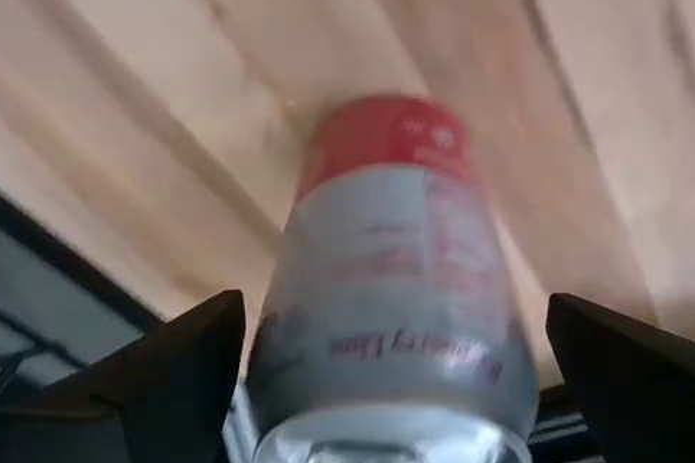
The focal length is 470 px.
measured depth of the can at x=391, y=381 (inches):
3
